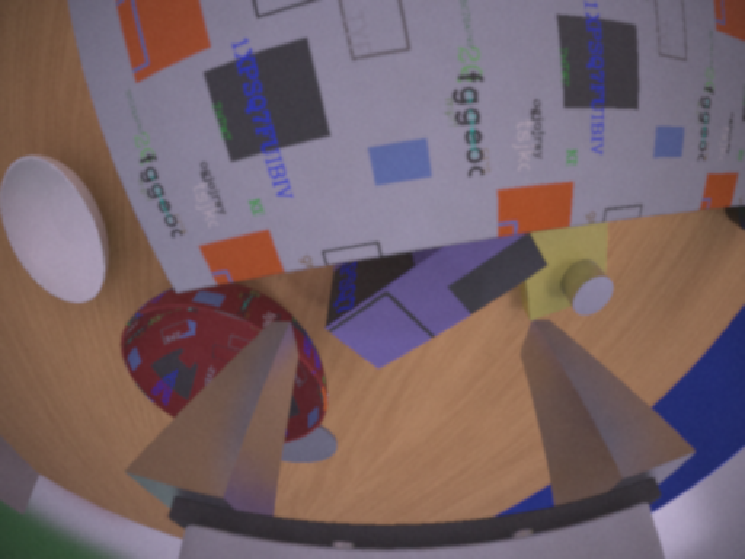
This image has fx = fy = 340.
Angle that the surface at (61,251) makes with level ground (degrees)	31°
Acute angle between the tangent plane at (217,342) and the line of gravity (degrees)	90°
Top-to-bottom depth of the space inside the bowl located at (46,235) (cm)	2.5 centimeters
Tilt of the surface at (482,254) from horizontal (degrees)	0°
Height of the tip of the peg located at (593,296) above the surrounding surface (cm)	1.7 centimeters
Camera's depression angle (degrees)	55°
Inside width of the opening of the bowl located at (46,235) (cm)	9.3 centimeters
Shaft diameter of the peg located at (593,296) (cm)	2.6 centimeters
